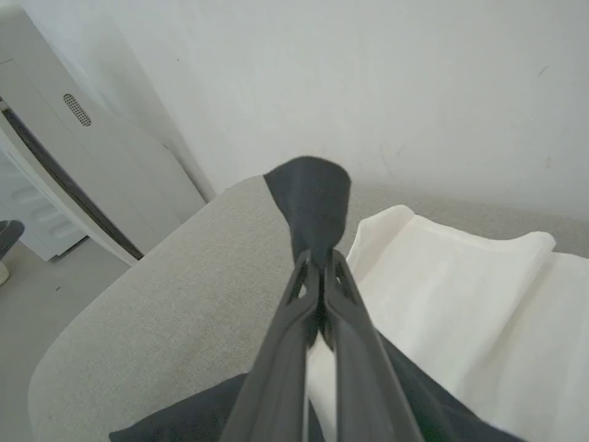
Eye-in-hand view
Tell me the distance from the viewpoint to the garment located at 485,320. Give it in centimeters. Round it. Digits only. 24
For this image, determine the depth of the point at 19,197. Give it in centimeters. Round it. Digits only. 120
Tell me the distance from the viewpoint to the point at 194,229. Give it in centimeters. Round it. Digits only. 47
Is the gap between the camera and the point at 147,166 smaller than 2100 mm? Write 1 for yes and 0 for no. 1
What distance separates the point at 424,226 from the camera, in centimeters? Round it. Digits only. 34
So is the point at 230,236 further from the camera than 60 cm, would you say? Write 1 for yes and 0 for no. 0
